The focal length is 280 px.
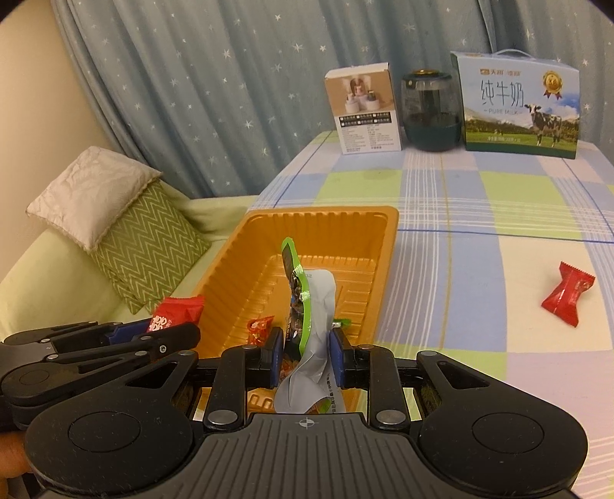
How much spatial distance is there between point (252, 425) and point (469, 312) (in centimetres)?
28.3

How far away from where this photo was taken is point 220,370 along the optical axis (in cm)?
7.9

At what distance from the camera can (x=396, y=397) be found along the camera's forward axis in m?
0.065

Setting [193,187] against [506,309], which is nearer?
[506,309]

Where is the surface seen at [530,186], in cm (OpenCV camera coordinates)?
(38.1, -13.5, 36.4)

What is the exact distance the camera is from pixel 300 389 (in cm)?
12.1

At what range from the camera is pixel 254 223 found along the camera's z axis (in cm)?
39.9

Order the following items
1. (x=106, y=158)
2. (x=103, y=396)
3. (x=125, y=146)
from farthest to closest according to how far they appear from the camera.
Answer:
1. (x=125, y=146)
2. (x=106, y=158)
3. (x=103, y=396)

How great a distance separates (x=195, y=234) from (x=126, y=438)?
1.114 meters

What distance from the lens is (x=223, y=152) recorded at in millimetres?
1042

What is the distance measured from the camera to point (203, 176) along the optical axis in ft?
3.667

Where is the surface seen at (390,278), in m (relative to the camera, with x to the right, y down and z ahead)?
(0.101, 0.015, 0.335)

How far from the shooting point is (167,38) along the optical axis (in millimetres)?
703

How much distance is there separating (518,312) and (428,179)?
0.288 m

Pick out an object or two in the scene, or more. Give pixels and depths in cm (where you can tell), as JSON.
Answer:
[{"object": "red twist-wrapped candy", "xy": [568, 293]}, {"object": "small red candy", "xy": [260, 328]}, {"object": "green-edged snack pouch", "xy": [307, 318], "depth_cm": 13.6}, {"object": "bench", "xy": [479, 215], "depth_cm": 35.8}]

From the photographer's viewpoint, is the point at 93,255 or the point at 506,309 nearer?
the point at 506,309

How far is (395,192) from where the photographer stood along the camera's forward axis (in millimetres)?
449

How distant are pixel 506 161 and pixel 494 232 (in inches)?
9.08
